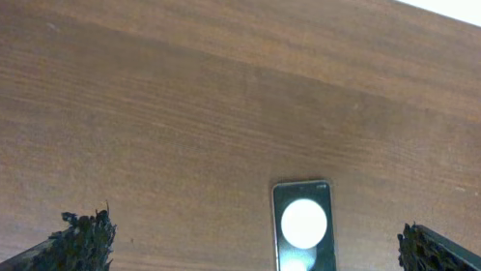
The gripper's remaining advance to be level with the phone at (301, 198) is 229 millimeters.
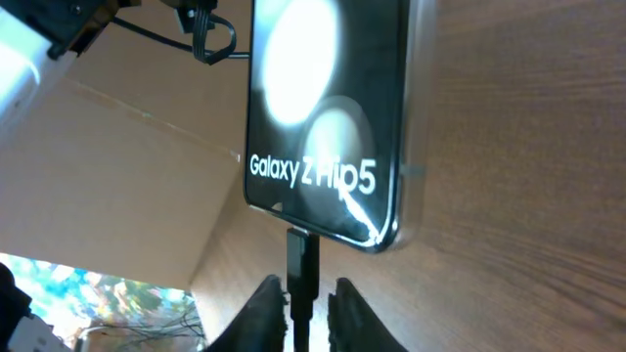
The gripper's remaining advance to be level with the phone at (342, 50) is 7 millimeters.
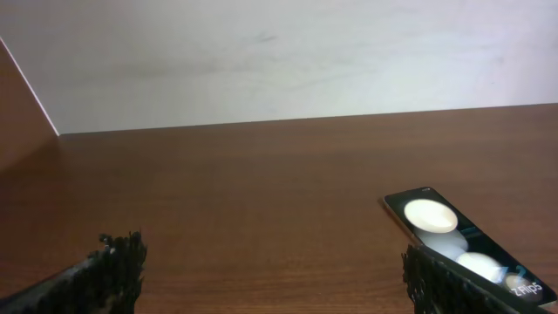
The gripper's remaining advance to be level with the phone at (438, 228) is 174 millimeters.
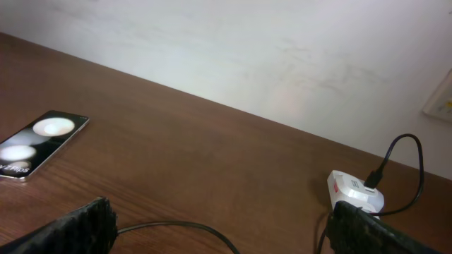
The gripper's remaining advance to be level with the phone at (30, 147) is 211 millimeters.
